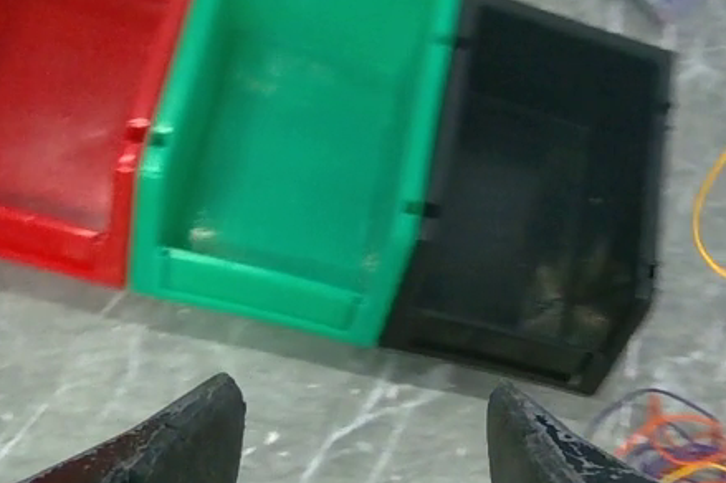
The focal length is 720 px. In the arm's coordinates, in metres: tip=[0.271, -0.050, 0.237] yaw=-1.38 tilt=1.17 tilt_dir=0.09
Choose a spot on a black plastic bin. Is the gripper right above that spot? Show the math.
Black plastic bin: at (525, 298)
Going straight down, the gripper lands at: (276, 451)
Gap right in the picture ≈ 0.135 m
Gap up in the picture ≈ 0.089 m
Picture right, in the arm's axes = (cos(yaw), sin(yaw)) = (cos(-1.38), sin(-1.38)) = (0.190, -0.982)
Picture up, in the arm's axes = (-sin(yaw), cos(yaw)) = (0.982, 0.190)
Move = gap right × picture right + gap up × picture up = 0.135 × (0.190, -0.982) + 0.089 × (0.982, 0.190) = (0.113, -0.116) m
New position = tip + move = (0.271, -0.050) + (0.113, -0.116) = (0.384, -0.166) m
Distance to move = √(0.113² + (-0.116)²) = 0.162 m
Lined up (within 0.02 m)? 0.162 ≥ 0.02, so no
